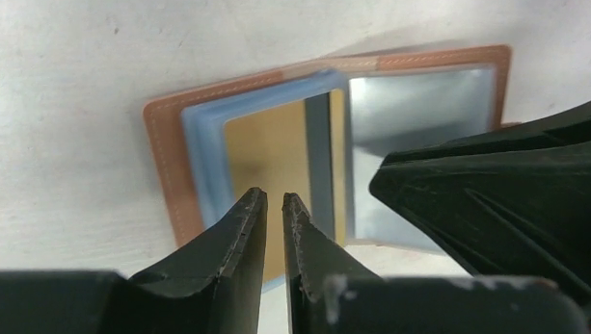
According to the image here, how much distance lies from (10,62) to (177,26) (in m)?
0.06

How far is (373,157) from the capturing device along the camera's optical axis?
0.640ft

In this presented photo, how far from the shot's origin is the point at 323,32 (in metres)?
0.17

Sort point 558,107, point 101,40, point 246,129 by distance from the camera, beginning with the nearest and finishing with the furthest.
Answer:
1. point 101,40
2. point 246,129
3. point 558,107

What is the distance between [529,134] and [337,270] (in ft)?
0.35

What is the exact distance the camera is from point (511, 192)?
0.470 feet

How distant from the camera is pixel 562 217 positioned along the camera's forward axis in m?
0.14

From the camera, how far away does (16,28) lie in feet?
0.42

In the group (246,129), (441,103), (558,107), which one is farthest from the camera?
(558,107)

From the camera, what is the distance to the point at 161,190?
0.568 ft

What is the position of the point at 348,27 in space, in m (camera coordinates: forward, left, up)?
(0.179, -0.023, 0.061)

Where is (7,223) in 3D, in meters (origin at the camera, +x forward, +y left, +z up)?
(0.152, 0.107, -0.021)

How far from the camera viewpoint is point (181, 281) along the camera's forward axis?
7.0 centimetres

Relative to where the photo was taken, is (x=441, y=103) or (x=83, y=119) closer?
(x=83, y=119)

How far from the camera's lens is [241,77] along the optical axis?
168 millimetres

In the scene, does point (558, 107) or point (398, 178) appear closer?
point (398, 178)

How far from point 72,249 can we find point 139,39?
0.09m

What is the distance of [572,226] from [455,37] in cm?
11.1

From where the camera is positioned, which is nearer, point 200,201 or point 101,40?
point 101,40

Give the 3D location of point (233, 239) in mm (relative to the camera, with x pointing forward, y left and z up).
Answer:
(97, 14, -17)

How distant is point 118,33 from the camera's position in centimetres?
14.1

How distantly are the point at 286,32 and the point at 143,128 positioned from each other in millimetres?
69

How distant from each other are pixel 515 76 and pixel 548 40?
2.9 cm
